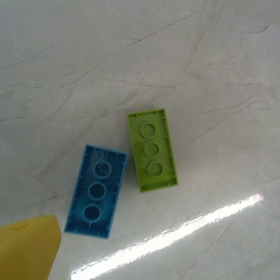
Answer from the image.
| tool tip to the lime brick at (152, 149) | 10 centimetres. |
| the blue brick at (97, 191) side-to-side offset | 5 centimetres left. |
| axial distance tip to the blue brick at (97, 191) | 7 centimetres. |
